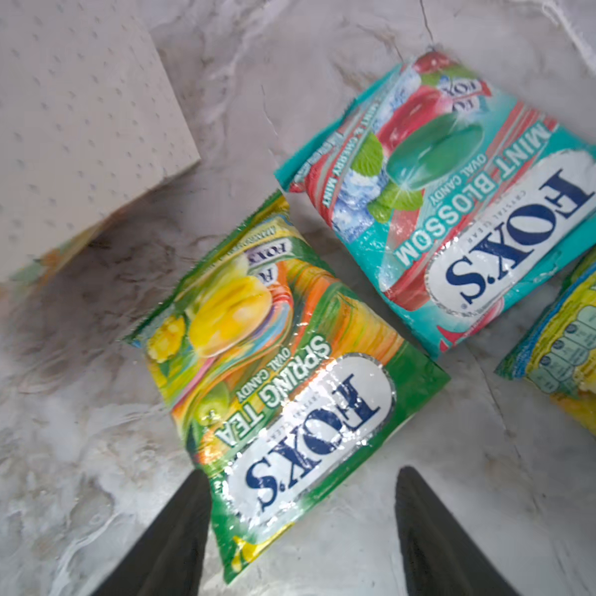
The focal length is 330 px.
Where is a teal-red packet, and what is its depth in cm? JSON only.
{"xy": [452, 207], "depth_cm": 16.7}
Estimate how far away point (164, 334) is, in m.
0.197
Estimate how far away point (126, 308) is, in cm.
25.2
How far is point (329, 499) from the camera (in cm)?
17.6
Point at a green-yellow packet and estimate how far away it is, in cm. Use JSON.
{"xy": [278, 371], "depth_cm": 17.5}
